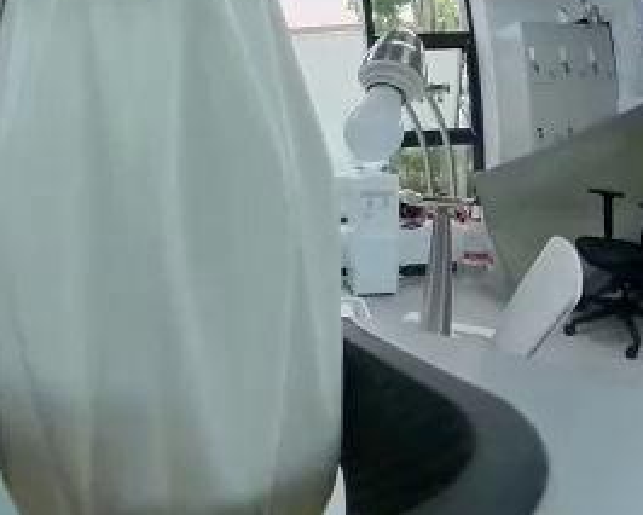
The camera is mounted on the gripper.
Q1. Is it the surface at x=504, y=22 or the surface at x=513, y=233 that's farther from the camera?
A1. the surface at x=504, y=22

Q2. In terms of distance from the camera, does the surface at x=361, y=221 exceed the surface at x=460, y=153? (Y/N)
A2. N

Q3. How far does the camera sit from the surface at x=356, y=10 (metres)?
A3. 2.72 m

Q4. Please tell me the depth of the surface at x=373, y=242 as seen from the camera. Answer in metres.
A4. 2.65 m

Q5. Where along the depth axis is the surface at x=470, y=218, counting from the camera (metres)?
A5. 3.01 m

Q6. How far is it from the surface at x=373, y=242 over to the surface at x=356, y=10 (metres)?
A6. 1.91 m

